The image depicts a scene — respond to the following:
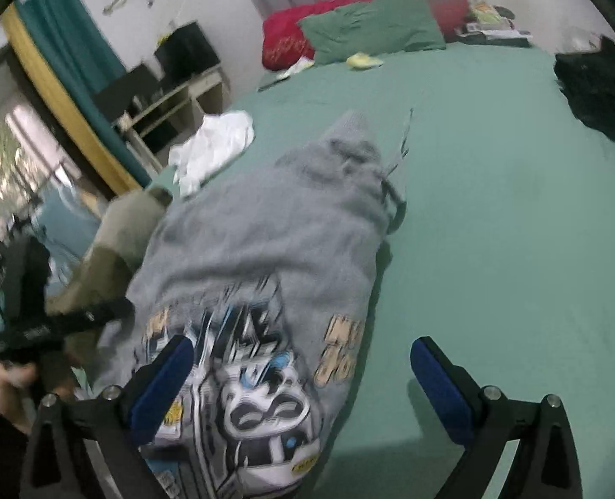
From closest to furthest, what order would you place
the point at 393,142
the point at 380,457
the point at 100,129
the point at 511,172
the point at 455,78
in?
the point at 380,457 < the point at 511,172 < the point at 393,142 < the point at 455,78 < the point at 100,129

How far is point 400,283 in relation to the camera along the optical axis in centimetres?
22.9

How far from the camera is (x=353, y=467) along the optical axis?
14.1cm

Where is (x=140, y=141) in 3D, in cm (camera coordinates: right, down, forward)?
(-106.9, -71.4, 132.1)

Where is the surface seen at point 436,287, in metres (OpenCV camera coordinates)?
(0.116, 0.033, 0.212)

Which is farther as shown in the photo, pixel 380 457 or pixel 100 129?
pixel 100 129

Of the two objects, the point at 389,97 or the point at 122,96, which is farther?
the point at 122,96

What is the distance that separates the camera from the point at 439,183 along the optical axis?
0.279m

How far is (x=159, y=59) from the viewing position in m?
1.459

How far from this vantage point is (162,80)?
1513mm

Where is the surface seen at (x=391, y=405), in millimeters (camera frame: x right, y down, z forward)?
(66, 118, 165)

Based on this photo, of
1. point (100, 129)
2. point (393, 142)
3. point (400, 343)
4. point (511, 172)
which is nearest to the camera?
point (400, 343)

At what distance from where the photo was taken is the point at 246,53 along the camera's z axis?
157.9cm

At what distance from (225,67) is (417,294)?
2292 mm

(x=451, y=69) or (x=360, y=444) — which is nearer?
(x=360, y=444)

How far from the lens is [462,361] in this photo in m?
0.164

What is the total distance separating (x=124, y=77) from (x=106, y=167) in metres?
0.749

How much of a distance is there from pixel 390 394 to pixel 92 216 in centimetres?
125.2

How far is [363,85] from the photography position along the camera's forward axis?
24.28 inches

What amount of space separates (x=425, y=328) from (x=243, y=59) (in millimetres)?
2224

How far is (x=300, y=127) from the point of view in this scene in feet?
1.835

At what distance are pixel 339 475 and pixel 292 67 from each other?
1.496 m

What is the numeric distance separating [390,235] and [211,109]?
215.6 centimetres
